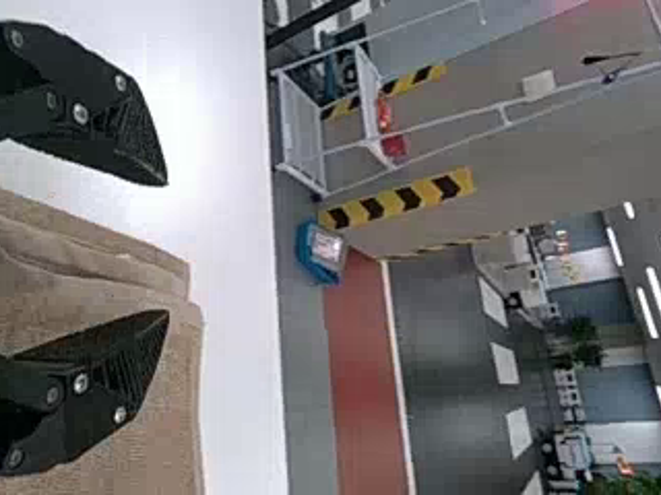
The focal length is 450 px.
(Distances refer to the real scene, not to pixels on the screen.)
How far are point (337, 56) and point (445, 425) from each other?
2.88 m

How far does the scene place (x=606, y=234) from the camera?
11.94 m

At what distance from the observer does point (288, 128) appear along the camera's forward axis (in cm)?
213.3

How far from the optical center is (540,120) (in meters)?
1.90

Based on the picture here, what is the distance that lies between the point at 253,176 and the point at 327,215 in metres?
1.87

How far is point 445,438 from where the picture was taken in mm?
3533

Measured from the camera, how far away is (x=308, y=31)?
2.64 meters

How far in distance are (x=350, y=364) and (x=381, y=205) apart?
0.90 m

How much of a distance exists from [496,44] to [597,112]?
1.948ft

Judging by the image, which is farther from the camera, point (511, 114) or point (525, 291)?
point (525, 291)

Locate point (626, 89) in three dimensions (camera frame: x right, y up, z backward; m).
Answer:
(1.169, 0.624, -1.759)

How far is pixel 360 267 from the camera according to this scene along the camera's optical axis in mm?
2857

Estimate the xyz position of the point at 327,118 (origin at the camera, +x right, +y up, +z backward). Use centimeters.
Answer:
(-1.7, 71.6, -248.3)

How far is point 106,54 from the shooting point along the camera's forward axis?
13.13 inches

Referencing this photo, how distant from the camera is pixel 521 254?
24.395 feet

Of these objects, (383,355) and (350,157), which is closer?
(350,157)

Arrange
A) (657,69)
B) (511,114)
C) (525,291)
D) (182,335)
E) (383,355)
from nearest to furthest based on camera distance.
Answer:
(182,335), (657,69), (511,114), (383,355), (525,291)

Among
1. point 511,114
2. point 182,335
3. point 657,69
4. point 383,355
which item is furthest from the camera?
point 383,355

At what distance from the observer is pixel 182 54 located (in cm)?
41.7

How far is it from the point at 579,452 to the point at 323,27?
314.62 inches

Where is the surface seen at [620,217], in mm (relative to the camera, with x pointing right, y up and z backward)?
(6352, 657, -9793)

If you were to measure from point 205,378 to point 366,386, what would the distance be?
234.9 centimetres

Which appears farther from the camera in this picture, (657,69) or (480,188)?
(480,188)
